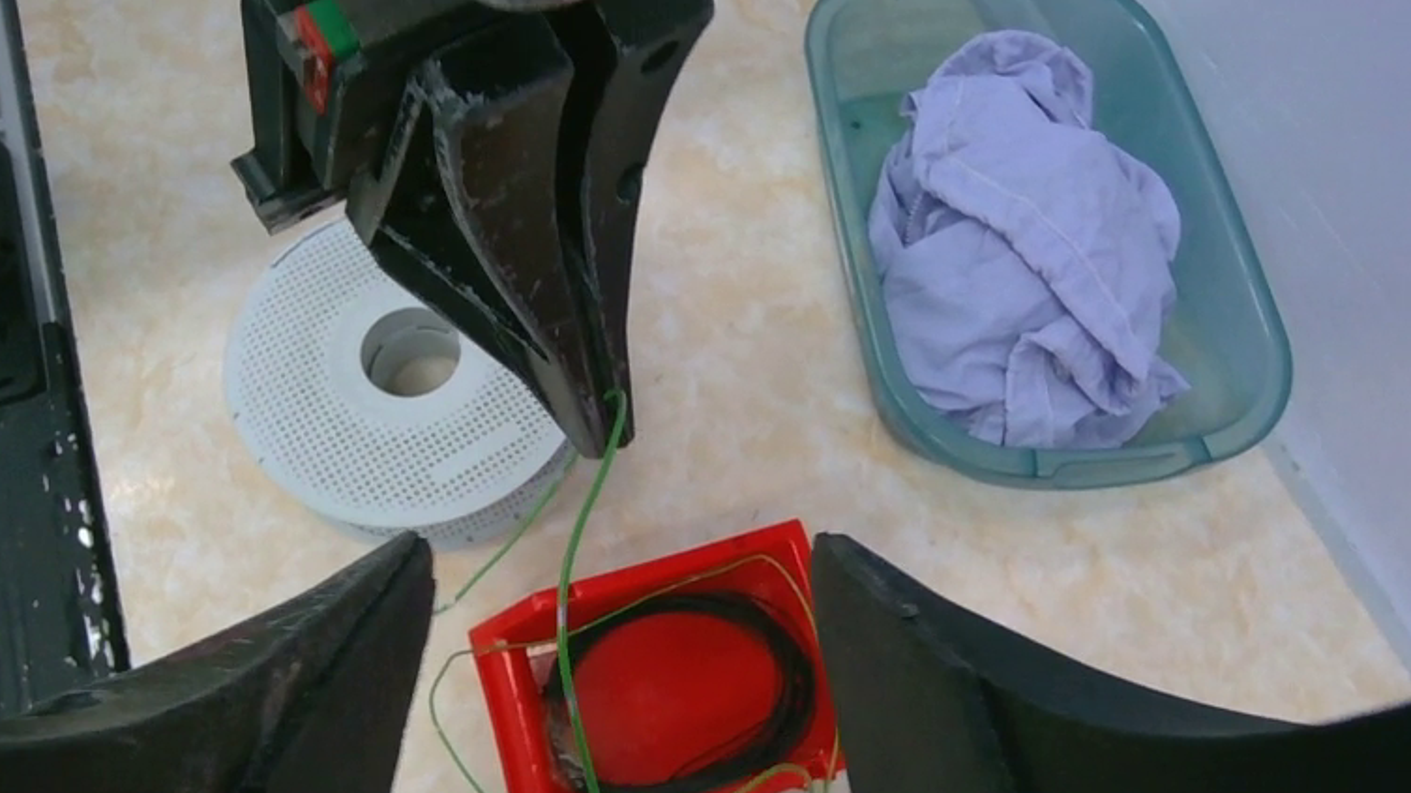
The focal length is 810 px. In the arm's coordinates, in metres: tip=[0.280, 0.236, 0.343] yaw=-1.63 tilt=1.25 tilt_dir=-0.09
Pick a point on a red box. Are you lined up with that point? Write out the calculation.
Red box: at (649, 730)
Spot straight below the gripper: (576, 688)
Offset right in the image ≈ 0.041 m
Offset up in the image ≈ -0.022 m
Image right, in the arm's axes = (cos(yaw), sin(yaw)) = (cos(-1.63), sin(-1.63)) = (-0.059, -0.998)
Image up, in the arm's axes = (-sin(yaw), cos(yaw)) = (0.998, -0.059)
Move = offset right · image right + offset up · image up = 0.041 · (-0.059, -0.998) + (-0.022) · (0.998, -0.059) = (-0.024, -0.040) m
Target = tip + move = (0.280, 0.236) + (-0.024, -0.040) = (0.256, 0.196) m
Length of the move = √((-0.024)² + (-0.040)²) = 0.047 m
Lined up (within 0.02 m)? 0.047 ≥ 0.02, so no
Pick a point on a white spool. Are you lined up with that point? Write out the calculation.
White spool: at (400, 432)
Spot straight below the gripper: (576, 688)
Offset right in the image ≈ -0.099 m
Offset up in the image ≈ 0.125 m
Image right, in the arm's axes = (cos(yaw), sin(yaw)) = (cos(-1.63), sin(-1.63)) = (-0.059, -0.998)
Image up, in the arm's axes = (-sin(yaw), cos(yaw)) = (0.998, -0.059)
Move = offset right · image right + offset up · image up = -0.099 · (-0.059, -0.998) + 0.125 · (0.998, -0.059) = (0.131, 0.091) m
Target = tip + move = (0.280, 0.236) + (0.131, 0.091) = (0.411, 0.327) m
Length of the move = √(0.131² + 0.091²) = 0.160 m
Lined up (within 0.02 m)? 0.160 ≥ 0.02, so no
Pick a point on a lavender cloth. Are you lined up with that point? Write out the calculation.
Lavender cloth: at (1024, 224)
Spot straight below the gripper: (576, 688)
Offset right in the image ≈ 0.253 m
Offset up in the image ≈ 0.257 m
Image right, in the arm's axes = (cos(yaw), sin(yaw)) = (cos(-1.63), sin(-1.63)) = (-0.059, -0.998)
Image up, in the arm's axes = (-sin(yaw), cos(yaw)) = (0.998, -0.059)
Move = offset right · image right + offset up · image up = 0.253 · (-0.059, -0.998) + 0.257 · (0.998, -0.059) = (0.242, -0.268) m
Target = tip + move = (0.280, 0.236) + (0.242, -0.268) = (0.522, -0.032) m
Length of the move = √(0.242² + (-0.268)²) = 0.361 m
Lined up (within 0.02 m)? 0.361 ≥ 0.02, so no
